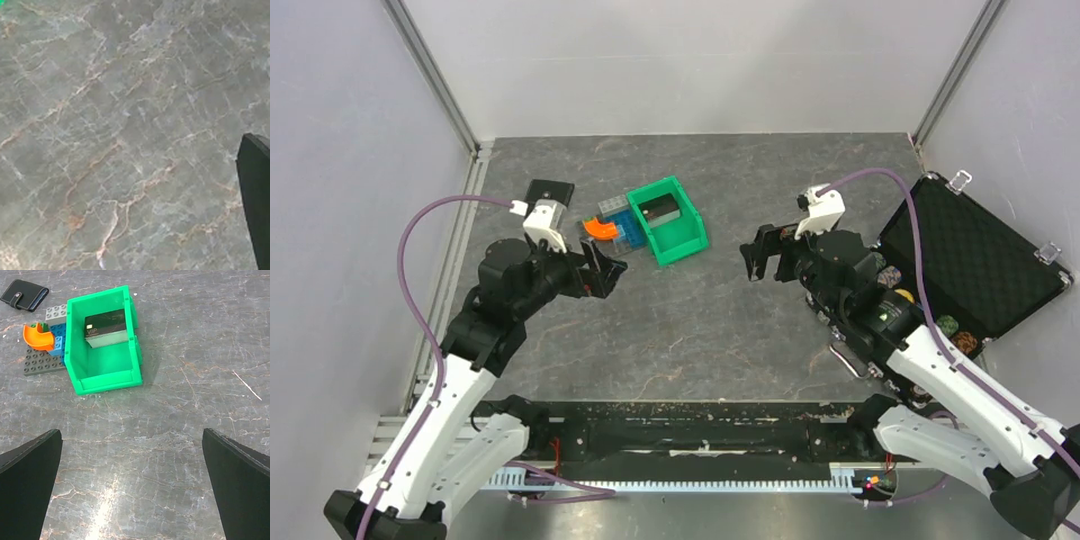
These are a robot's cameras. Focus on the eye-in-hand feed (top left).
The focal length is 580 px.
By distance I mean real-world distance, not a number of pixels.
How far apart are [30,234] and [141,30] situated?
183mm

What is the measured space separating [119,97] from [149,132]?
0.116ft

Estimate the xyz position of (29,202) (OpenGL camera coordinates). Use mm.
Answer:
(-71, -44, -387)

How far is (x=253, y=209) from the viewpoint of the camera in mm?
142

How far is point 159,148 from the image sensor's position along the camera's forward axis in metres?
0.444

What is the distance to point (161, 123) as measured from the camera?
0.450 metres

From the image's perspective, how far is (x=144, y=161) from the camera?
435 millimetres

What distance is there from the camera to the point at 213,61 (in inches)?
19.22

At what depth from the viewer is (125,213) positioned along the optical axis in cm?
41.9

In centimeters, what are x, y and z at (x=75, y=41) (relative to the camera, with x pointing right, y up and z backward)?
(-4.5, 7.1, -43.0)

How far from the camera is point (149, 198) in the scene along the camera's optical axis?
0.431 meters

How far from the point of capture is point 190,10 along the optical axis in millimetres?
489

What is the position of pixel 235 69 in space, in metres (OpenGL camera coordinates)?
(0.083, 0.056, -0.498)

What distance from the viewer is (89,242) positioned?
40.2 centimetres
